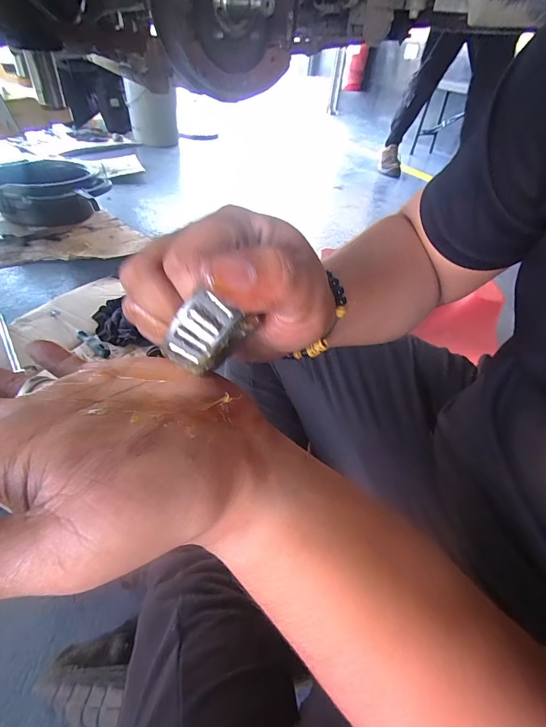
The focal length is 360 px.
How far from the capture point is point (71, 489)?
0.11 meters

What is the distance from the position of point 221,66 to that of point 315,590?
0.88 metres

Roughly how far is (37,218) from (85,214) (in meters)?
0.14

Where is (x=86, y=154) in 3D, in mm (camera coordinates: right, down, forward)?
(-923, -1036, 1786)

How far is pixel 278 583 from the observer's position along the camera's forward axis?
0.478ft

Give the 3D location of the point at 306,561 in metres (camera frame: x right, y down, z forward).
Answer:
(0.014, 0.081, 0.147)

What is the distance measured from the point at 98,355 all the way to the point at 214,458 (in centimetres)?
72.1

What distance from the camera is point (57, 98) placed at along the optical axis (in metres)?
0.91

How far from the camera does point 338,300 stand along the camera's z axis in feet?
0.74

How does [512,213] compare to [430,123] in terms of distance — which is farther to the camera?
[430,123]

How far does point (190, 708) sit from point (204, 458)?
226mm

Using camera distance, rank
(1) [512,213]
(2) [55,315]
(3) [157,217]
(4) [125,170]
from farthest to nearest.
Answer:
(4) [125,170]
(3) [157,217]
(2) [55,315]
(1) [512,213]

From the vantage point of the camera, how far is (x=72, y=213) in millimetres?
1212

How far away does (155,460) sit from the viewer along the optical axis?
12.2 cm

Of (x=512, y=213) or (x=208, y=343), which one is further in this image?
(x=512, y=213)

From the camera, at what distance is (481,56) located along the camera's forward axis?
5.180 feet

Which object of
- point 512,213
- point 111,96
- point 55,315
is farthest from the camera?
point 111,96

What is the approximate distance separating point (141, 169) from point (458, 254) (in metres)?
1.78

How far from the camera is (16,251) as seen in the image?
107.3cm

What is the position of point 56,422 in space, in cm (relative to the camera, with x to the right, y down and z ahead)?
(-8.3, 2.3, 13.9)

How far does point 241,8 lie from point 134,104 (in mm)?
1830

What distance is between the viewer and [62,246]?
1.11 meters
